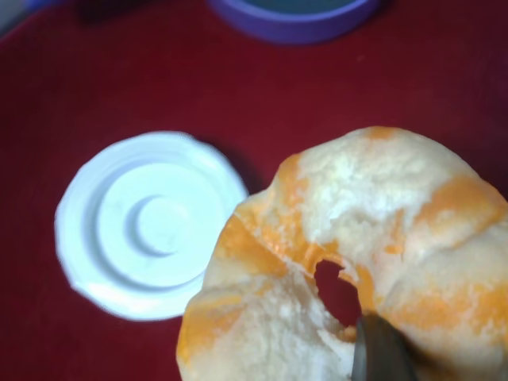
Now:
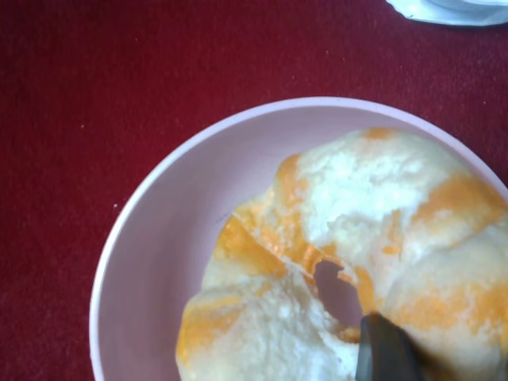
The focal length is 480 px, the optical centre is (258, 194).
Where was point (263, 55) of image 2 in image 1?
[37, 360]
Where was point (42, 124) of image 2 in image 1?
out of view
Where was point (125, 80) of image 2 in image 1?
out of view
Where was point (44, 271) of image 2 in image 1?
out of view
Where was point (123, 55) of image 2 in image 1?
out of view
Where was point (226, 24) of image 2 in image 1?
[2, 345]
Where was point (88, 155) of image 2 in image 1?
out of view
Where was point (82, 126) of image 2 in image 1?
out of view
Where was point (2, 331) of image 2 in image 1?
out of view
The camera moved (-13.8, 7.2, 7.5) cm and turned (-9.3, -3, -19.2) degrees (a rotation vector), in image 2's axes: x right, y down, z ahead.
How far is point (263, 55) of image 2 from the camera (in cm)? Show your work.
In image 1: (37, 360)
Lens distortion: small
Without the rotation = (37, 360) rotated by (9.3, 3, 19.2) degrees = (45, 203)
Parallax in x = 45 - 263 = -218 px
Pixels from centre = 45 - 258 = -213 px
Depth = (focal length × move right - pixels from centre × move ahead) / parallax = (480 × (-13.8) - (-213) × 7.5) / (-218) = (-6624 - (-1597.5)) / (-218) = -5026.5 / (-218) = 23.1 cm
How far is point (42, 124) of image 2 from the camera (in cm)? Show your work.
In image 1: out of view, so can't triangulate
Depth by eye ≈ 23.2 cm
